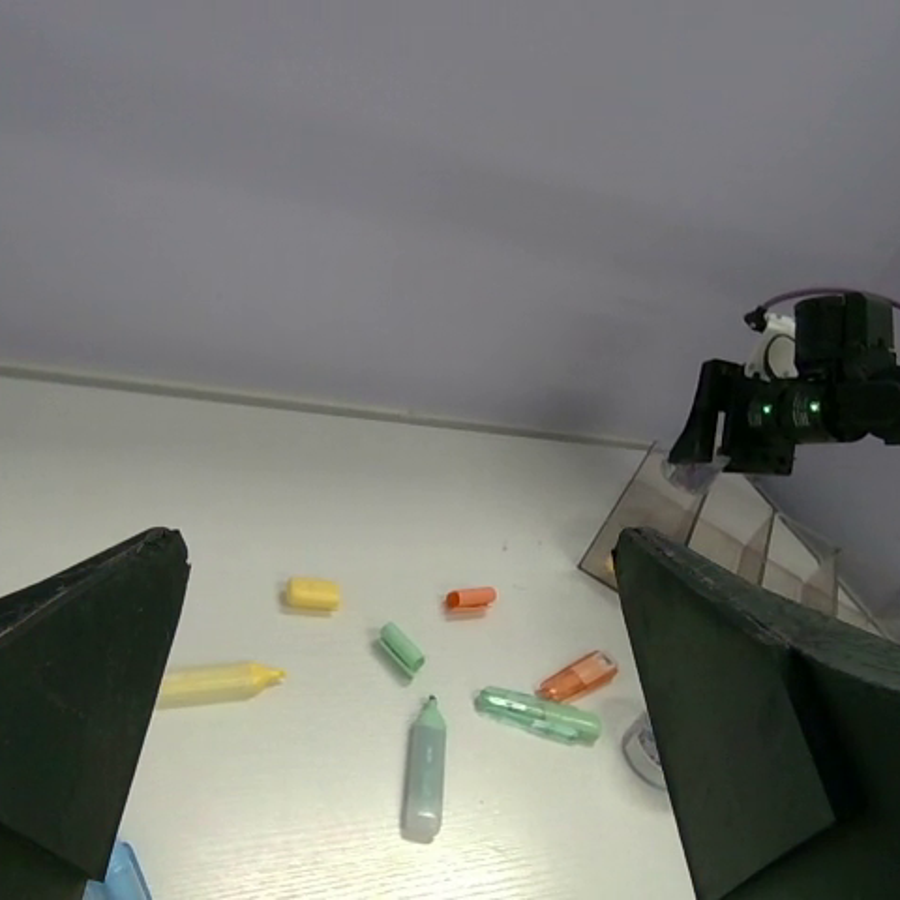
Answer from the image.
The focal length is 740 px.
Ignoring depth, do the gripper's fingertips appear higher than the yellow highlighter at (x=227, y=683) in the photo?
Yes.
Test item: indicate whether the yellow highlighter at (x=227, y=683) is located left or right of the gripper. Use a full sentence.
From the hand's current position, the yellow highlighter at (x=227, y=683) is to the left.
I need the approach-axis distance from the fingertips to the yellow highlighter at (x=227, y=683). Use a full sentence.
The approach-axis offset between the TCP and the yellow highlighter at (x=227, y=683) is 0.111 metres.
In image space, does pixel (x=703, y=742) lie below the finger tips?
Yes.
